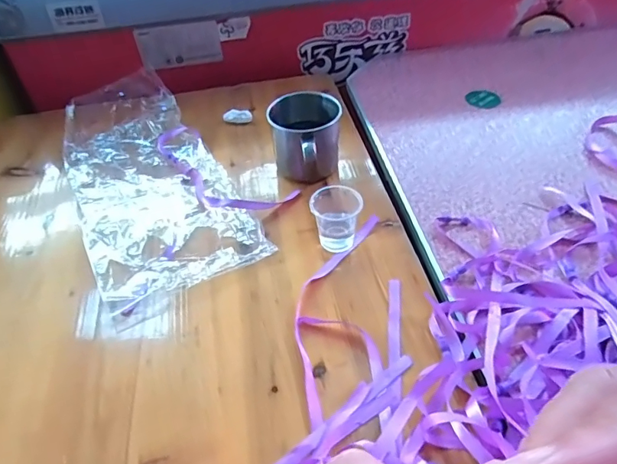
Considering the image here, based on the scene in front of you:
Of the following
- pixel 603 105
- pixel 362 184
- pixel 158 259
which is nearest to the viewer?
pixel 158 259

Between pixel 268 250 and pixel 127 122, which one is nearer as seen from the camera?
pixel 268 250

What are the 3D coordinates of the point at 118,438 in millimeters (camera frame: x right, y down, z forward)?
(-145, 157, 361)

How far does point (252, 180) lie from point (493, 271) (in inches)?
11.53

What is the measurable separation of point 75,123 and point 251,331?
43.3 cm

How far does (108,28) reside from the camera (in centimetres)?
69.1

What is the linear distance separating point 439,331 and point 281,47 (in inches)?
23.97

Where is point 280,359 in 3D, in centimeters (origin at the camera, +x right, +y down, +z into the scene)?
(-2.4, 10.8, 40.3)

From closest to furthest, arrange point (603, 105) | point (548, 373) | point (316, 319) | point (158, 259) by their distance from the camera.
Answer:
point (548, 373) → point (316, 319) → point (158, 259) → point (603, 105)

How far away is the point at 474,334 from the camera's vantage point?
40.7 centimetres

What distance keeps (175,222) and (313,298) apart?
0.181m

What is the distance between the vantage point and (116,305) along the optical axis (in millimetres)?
446

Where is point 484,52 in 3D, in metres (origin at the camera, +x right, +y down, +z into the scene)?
(0.294, -0.299, 0.796)

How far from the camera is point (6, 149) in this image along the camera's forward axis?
26.17 inches

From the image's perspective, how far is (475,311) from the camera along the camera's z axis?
1.382 feet

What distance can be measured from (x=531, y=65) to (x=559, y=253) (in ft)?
1.374

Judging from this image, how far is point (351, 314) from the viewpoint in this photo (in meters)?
0.432

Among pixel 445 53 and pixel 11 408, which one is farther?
pixel 445 53

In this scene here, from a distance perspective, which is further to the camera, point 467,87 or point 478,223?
point 467,87

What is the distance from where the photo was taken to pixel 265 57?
2.728 feet

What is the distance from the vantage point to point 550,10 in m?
0.800

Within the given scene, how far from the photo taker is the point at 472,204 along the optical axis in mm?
525

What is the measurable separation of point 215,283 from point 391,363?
182 millimetres
